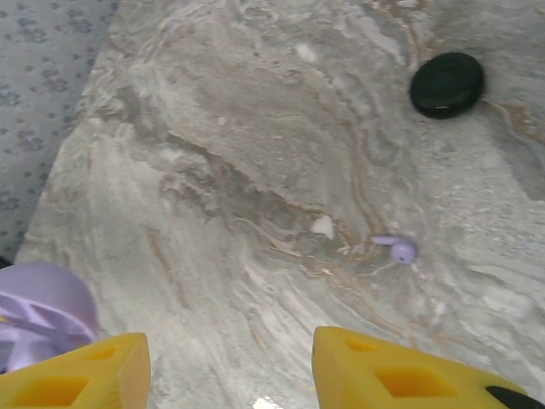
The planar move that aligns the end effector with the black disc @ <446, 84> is sixteen centimetres to the right and three centimetres up.
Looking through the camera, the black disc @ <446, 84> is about twenty-eight centimetres away.
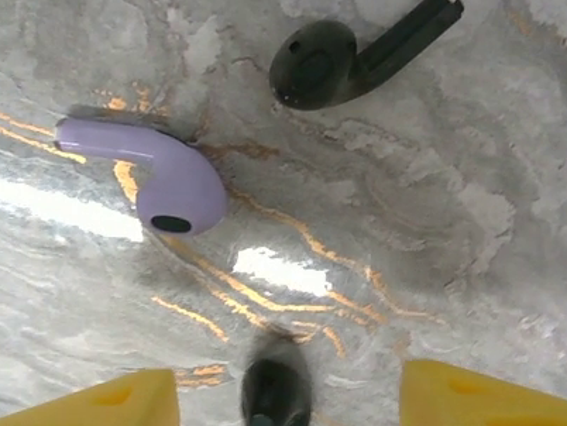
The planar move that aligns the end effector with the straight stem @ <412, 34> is two centimetres to the right and six centimetres up.
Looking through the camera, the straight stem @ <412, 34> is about nine centimetres away.
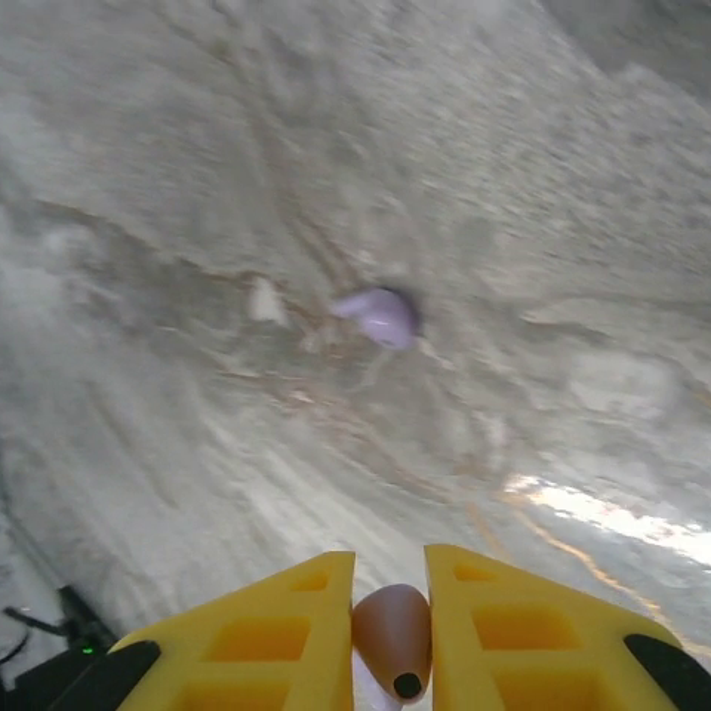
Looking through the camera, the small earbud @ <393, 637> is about eight centimetres away.
